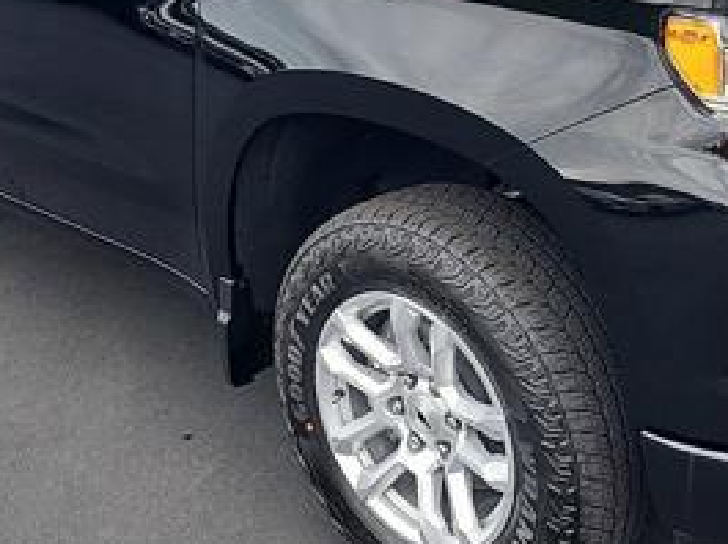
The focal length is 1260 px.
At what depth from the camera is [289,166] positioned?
250 cm

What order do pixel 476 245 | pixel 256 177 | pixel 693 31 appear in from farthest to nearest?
pixel 256 177
pixel 476 245
pixel 693 31

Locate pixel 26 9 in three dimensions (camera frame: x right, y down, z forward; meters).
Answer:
(-0.78, -0.61, 2.90)

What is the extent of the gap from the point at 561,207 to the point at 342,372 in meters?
0.68

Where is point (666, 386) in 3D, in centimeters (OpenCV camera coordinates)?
(46, 17, 191)

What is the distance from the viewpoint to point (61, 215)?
125 inches

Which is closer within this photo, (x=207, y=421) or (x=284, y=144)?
(x=284, y=144)

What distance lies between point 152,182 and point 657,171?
1.31m

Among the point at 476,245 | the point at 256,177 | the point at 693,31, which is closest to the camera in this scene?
the point at 693,31

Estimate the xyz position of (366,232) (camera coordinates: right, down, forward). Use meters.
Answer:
(0.01, -0.07, 2.25)

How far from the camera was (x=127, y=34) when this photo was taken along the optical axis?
8.70 ft

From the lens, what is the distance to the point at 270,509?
9.28 feet

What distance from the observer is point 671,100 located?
1.79 meters

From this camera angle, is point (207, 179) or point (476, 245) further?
point (207, 179)

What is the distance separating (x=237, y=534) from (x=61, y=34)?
1164 millimetres

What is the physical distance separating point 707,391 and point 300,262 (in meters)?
0.84

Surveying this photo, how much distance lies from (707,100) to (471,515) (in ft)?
3.09

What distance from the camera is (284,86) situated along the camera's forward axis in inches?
90.4

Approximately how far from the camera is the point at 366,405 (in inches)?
97.9

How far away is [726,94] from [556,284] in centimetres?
45

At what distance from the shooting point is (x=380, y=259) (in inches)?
87.3

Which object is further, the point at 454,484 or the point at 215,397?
the point at 215,397

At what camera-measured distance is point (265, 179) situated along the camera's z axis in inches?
99.6
